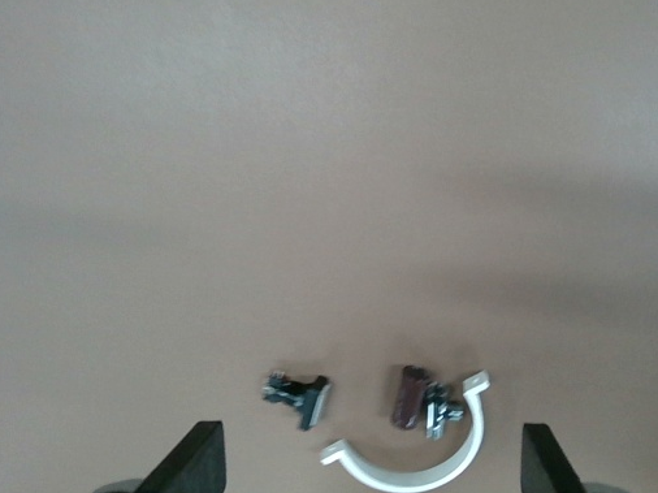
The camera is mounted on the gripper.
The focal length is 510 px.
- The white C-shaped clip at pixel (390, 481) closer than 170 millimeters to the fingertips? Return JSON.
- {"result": false}
